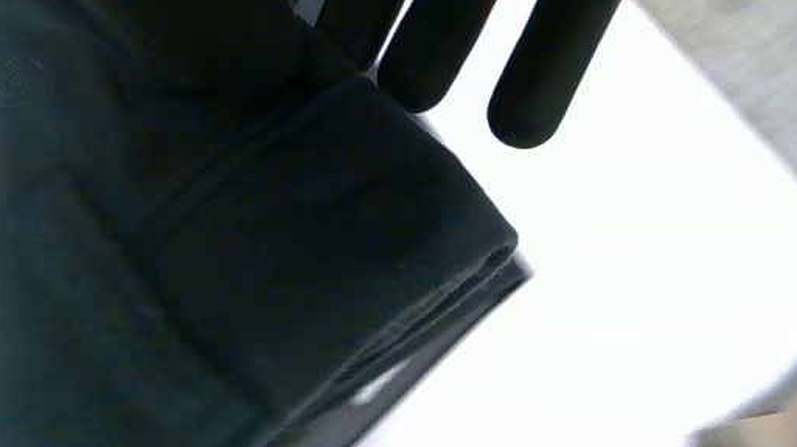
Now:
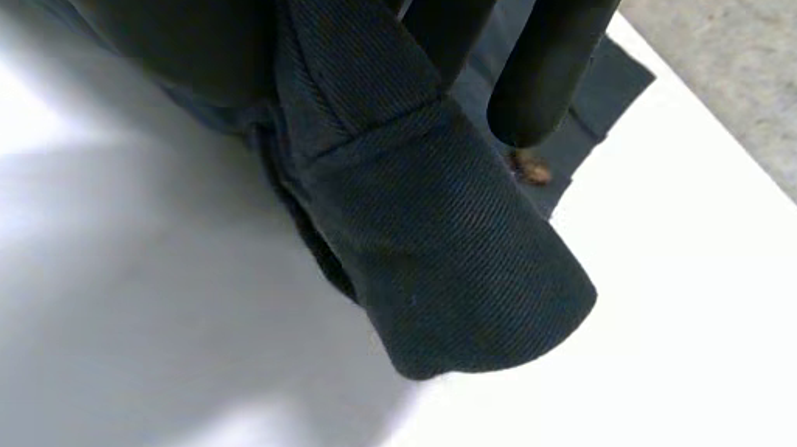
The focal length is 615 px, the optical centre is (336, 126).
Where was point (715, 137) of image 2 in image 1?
[645, 47]
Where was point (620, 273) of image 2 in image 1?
[487, 168]
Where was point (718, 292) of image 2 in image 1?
[584, 177]
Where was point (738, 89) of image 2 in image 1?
[675, 0]
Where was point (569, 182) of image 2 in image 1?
hidden
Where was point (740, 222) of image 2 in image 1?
[639, 121]
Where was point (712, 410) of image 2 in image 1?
[541, 256]
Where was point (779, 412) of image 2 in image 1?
[607, 257]
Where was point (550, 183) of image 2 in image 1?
hidden
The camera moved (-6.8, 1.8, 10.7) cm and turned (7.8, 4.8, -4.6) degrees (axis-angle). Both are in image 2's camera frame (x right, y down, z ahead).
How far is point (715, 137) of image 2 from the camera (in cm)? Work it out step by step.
Same point in image 1: (645, 47)
Lens distortion: small
Without the rotation = (645, 47) rotated by (-7.8, -4.8, 4.6) degrees = (583, 154)
Shift in x = 583 - 715 = -132 px
Pixels from centre = 583 - 336 = 247 px
Depth = (focal length * move right - pixels from centre * move ahead) / shift = (615 * (-6.8) - 247 * 10.7) / (-132) = (-4182 - 2642.9) / (-132) = -6824.9 / (-132) = 51.7 cm
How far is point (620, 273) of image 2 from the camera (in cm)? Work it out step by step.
Same point in image 1: (487, 168)
Lens distortion: small
Without the rotation = (487, 168) rotated by (-7.8, -4.8, 4.6) degrees = (429, 262)
Shift in x = 429 - 620 = -191 px
Pixels from centre = 429 - 336 = 93 px
Depth = (focal length * move right - pixels from centre * move ahead) / shift = (615 * (-6.8) - 93 * 10.7) / (-191) = (-4182 - 995.1) / (-191) = -5177.1 / (-191) = 27.1 cm
